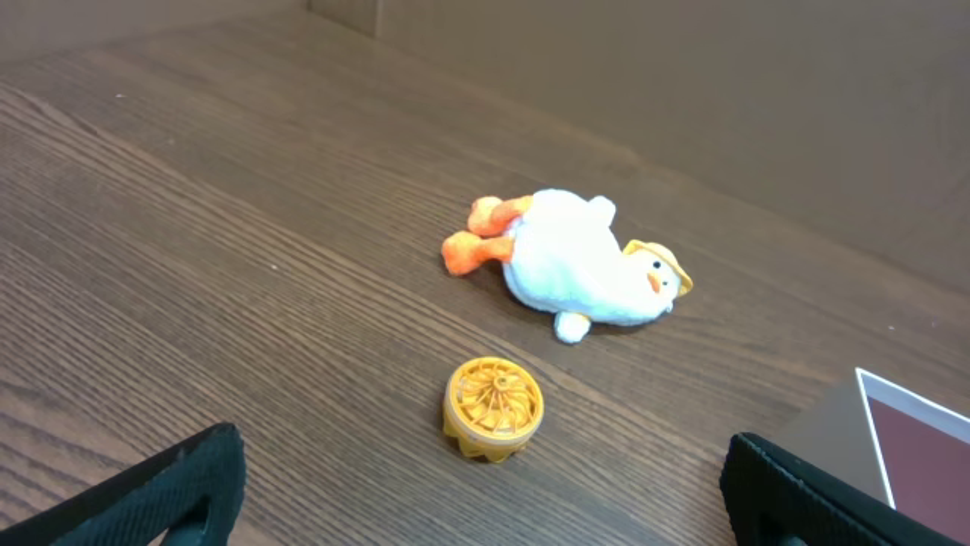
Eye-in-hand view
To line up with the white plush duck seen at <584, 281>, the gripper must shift right.
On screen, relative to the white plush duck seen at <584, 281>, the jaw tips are lower.
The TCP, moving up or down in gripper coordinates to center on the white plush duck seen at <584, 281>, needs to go 68 mm down.
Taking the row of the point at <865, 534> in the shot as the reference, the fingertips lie above it.
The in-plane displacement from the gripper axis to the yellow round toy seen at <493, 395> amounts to 4 mm right and 93 mm down.
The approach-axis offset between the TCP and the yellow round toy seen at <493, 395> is 128 mm.
